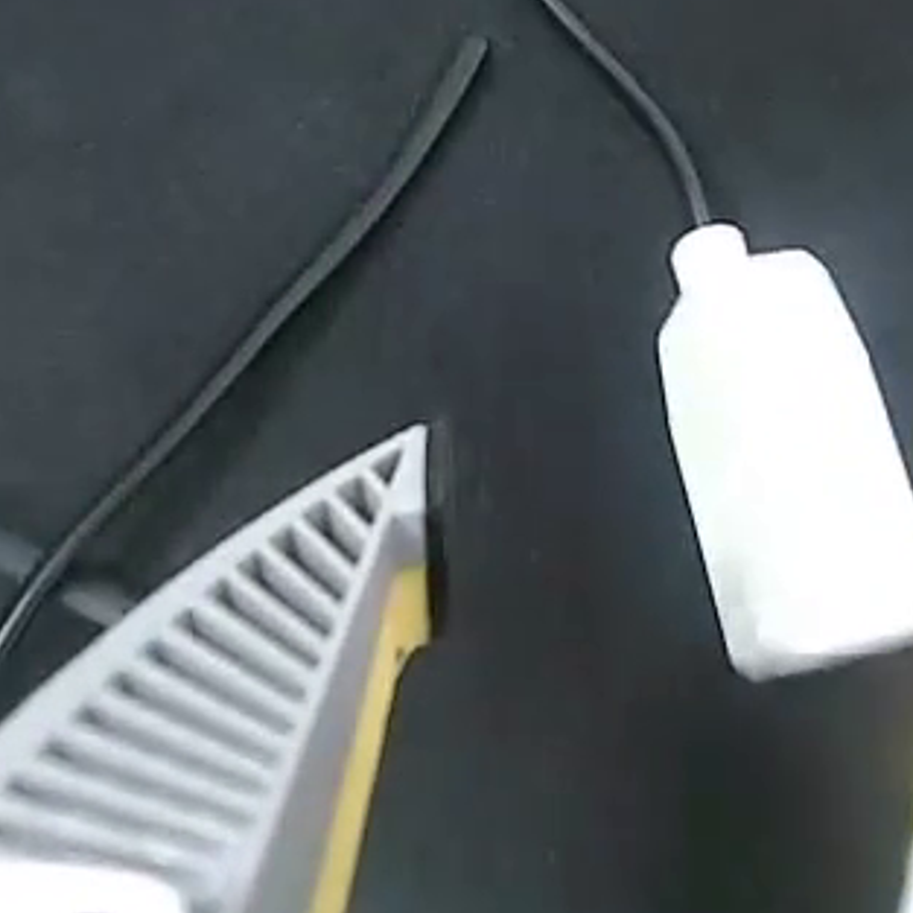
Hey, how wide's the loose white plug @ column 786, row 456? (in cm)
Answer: roughly 2.8cm
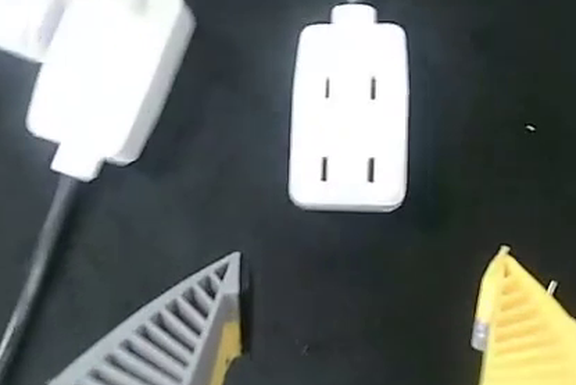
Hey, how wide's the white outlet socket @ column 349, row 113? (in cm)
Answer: roughly 3.0cm
